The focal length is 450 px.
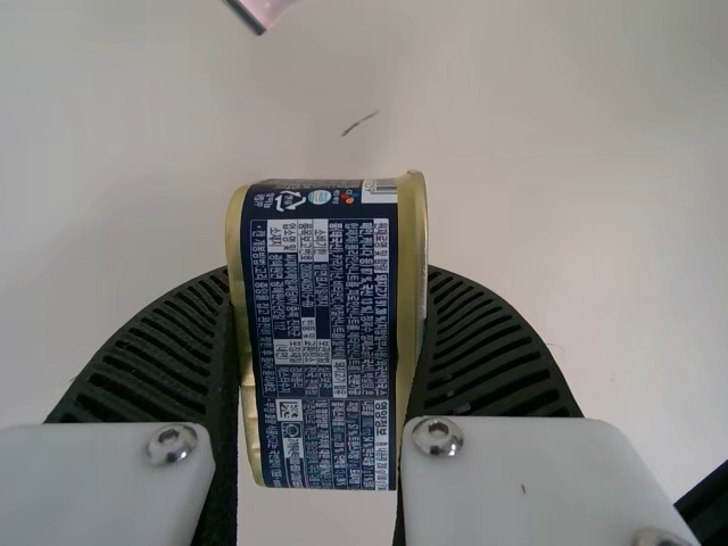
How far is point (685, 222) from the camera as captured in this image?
9.23 inches

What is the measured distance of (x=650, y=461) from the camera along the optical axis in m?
0.249

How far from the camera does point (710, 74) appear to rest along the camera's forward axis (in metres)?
0.227

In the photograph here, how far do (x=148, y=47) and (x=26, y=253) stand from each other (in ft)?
0.440

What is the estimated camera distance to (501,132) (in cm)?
23.4

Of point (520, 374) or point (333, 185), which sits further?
point (333, 185)

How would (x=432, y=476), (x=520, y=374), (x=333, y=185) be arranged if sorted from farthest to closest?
(x=333, y=185) > (x=520, y=374) > (x=432, y=476)

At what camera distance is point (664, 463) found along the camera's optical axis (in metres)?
0.247

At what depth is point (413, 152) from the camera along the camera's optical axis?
0.777 feet

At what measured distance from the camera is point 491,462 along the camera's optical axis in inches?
2.48

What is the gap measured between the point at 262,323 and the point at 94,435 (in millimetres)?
48

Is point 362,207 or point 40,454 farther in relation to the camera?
point 362,207

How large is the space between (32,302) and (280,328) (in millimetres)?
219

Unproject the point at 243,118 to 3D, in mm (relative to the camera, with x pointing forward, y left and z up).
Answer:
(239, 65, 79)

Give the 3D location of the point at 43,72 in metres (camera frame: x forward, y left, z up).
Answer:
(0.240, 0.175, 0.106)

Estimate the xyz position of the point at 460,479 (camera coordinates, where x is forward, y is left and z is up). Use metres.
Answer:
(0.061, -0.013, -0.029)

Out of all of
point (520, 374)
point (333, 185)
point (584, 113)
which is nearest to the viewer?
point (520, 374)

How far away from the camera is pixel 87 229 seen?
0.809 feet

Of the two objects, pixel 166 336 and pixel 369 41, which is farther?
pixel 369 41

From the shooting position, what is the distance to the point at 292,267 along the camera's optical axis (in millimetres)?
108

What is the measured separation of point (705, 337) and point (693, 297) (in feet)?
0.077

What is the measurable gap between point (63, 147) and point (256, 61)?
0.118m

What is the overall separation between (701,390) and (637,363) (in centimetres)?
3.8
